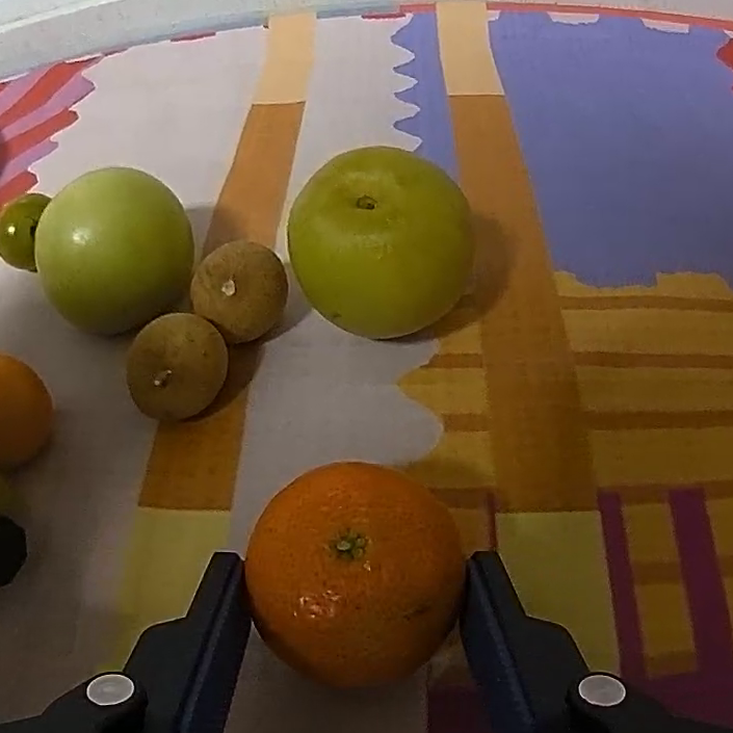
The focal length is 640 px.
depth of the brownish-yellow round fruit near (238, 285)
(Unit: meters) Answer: 0.166 meters.
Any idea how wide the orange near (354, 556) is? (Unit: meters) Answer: 0.039 meters.
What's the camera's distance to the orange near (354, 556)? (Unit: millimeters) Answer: 103 millimeters.
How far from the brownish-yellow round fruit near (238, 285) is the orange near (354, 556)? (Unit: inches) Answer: 3.5 inches.
